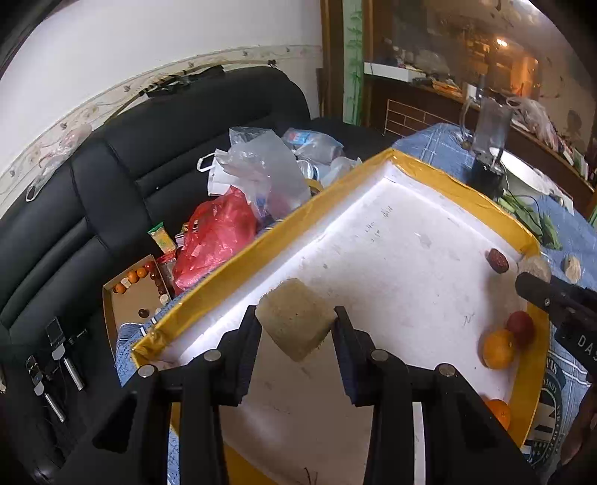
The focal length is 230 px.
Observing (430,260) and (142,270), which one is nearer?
(430,260)

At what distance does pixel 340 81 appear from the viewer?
40.45 inches

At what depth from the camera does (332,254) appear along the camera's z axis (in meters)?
0.188

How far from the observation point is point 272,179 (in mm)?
505

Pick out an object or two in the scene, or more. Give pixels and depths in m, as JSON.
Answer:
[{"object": "tan chunk", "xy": [296, 320], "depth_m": 0.099}]

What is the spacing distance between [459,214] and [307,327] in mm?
237

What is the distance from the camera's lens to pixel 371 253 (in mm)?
191

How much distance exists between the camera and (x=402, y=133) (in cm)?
88.6

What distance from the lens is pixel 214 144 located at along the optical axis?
0.734 meters

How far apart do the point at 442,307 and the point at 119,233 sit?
798mm

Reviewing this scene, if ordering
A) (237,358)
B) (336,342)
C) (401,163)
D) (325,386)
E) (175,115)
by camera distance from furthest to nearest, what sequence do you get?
(175,115)
(401,163)
(325,386)
(336,342)
(237,358)

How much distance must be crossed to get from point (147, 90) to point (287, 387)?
1011mm

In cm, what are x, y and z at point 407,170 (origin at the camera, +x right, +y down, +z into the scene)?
(13.4, -9.8, 24.3)

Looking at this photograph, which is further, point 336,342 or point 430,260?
point 430,260

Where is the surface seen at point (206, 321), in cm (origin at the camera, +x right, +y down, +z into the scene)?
(-5.8, 4.5, 13.7)

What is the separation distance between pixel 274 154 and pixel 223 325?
0.474 m

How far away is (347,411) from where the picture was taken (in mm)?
113

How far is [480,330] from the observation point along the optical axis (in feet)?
0.456
